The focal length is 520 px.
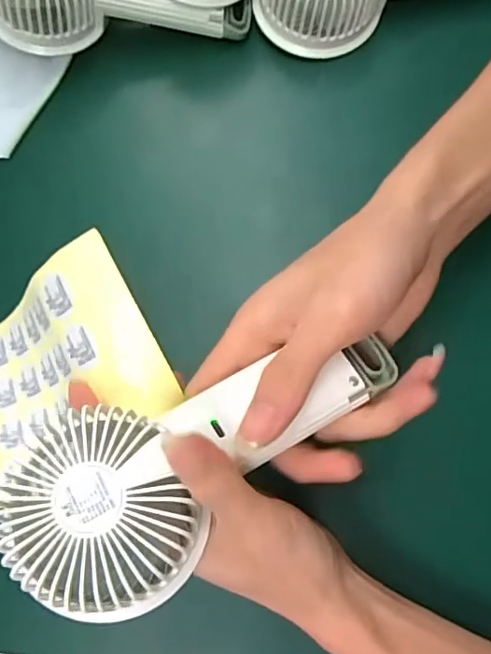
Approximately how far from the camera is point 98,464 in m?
0.194

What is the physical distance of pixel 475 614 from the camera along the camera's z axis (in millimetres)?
287

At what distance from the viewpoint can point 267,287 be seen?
0.240 m

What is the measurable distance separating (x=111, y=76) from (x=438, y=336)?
0.952 feet

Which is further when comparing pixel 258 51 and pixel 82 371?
pixel 258 51

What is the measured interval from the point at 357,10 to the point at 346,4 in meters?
0.012

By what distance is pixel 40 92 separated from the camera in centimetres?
38.8

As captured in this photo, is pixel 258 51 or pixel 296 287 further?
pixel 258 51

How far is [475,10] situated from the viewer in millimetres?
416

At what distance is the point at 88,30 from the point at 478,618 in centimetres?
45.0

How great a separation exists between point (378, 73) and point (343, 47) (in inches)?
1.25

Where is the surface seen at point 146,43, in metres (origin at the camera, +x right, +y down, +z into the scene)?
(-0.073, -0.197, 0.399)

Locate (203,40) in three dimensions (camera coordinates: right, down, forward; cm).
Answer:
(-3.2, -19.9, 40.3)

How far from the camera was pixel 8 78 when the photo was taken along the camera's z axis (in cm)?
38.7

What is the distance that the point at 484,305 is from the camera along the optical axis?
344 mm

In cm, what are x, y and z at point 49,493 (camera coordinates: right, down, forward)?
(-7.6, 6.5, 18.9)

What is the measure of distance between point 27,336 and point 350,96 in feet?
0.929

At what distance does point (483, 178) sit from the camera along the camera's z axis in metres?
0.268

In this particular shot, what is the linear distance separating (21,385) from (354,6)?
1.075ft

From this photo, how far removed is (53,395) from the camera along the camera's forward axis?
29.0 centimetres
